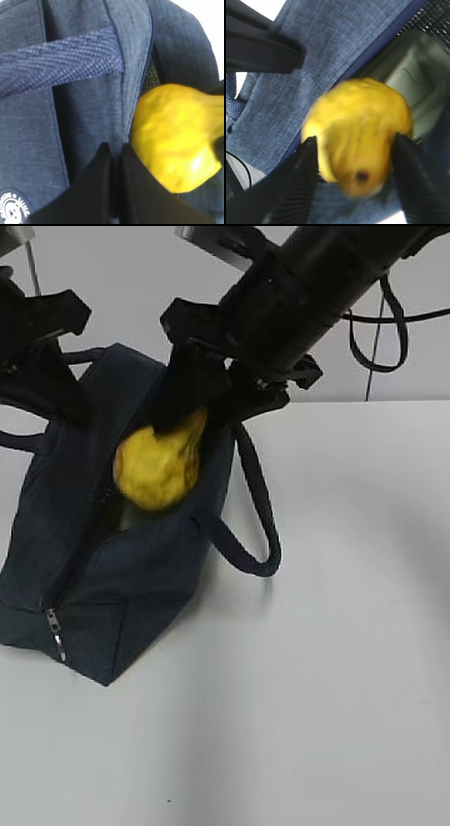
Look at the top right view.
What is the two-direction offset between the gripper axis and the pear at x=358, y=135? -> 0.2cm right; 1.5cm up.
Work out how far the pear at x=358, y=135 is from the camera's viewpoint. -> 10.8cm.
